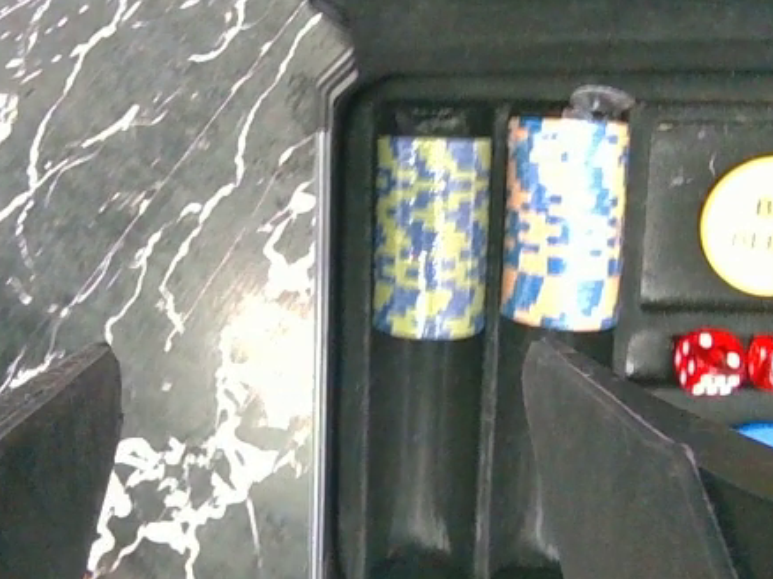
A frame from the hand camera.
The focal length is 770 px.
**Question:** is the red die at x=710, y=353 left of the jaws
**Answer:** no

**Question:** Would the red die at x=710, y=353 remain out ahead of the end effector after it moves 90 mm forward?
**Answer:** no

